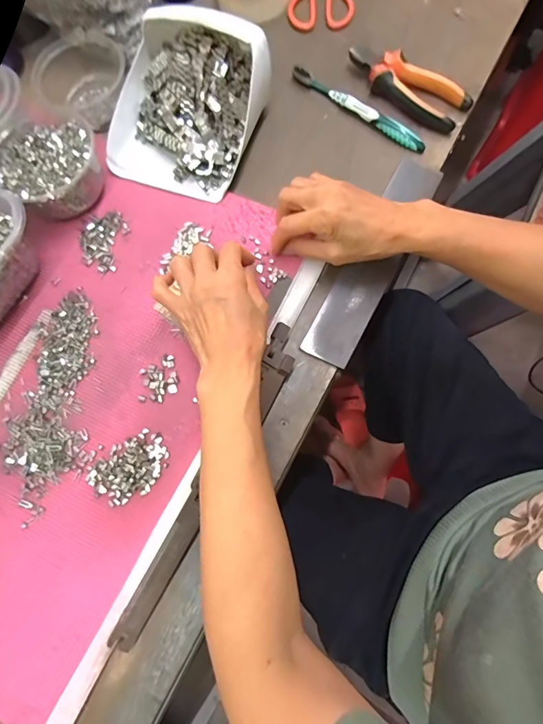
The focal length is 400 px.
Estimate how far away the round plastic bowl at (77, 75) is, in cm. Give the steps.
Edge pixels: (37, 55), (116, 102)
True size across the view ≈ 11.1 cm
Size in pixels = √((116 - 37)² + (102 - 55)²) = 92 px
Distance from the camera = focal length × true size / size in pixels = 400 × 11.1 / 92 = 48.3 cm
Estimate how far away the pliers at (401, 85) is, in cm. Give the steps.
Edge pixels: (353, 47), (464, 111)
True size across the view ≈ 14.9 cm
Size in pixels = √((464 - 353)² + (111 - 47)²) = 128 px
Distance from the camera = focal length × true size / size in pixels = 400 × 14.9 / 128 = 46.6 cm
